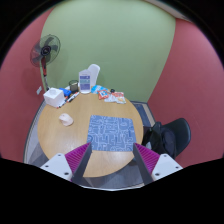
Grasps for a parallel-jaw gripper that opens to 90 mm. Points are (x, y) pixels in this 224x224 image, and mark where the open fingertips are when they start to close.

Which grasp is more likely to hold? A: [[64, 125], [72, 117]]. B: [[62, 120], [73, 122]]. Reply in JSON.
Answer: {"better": "A", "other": "finger_hits_object"}

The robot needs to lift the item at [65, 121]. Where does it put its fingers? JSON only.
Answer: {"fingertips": [[63, 125], [71, 116]]}

